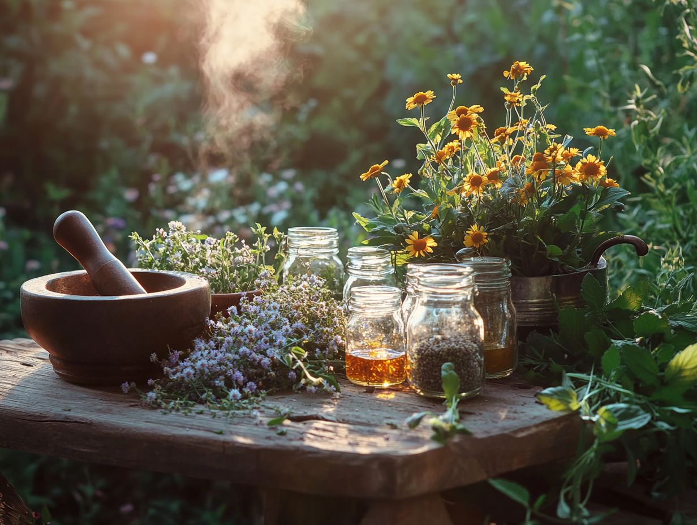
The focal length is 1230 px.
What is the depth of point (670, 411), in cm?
112.7
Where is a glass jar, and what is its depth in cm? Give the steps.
Pixel: (444, 333)
Edge pixels: (444, 396), (450, 265)
Span in the image = √((450 - 444)² + (396 - 265)²) = 131 px
True span ≈ 12.4 cm
Depth = focal length · true span / span in the image = 1230 · 12.4 / 131 = 116.4 cm
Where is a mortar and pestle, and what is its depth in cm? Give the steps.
Pixel: (110, 310)
Edge pixels: (20, 292), (201, 330)
Span in the image = √((201 - 20)² + (330 - 292)²) = 185 px
True span ≈ 18.5 cm
Depth = focal length · true span / span in the image = 1230 · 18.5 / 185 = 123.0 cm
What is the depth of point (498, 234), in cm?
128.1
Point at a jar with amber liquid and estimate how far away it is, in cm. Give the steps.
Pixel: (495, 314)
Edge pixels: (487, 258), (504, 377)
Span in the image = √((504 - 487)² + (377 - 258)²) = 120 px
True span ≈ 11.9 cm
Depth = focal length · true span / span in the image = 1230 · 11.9 / 120 = 122.0 cm
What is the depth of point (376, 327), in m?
1.232
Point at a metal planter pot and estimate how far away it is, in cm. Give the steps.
Pixel: (559, 289)
Edge pixels: (516, 317), (640, 239)
Span in the image = √((640 - 516)² + (317 - 239)²) = 146 px
True span ≈ 15.0 cm
Depth = focal length · true span / span in the image = 1230 · 15.0 / 146 = 126.4 cm
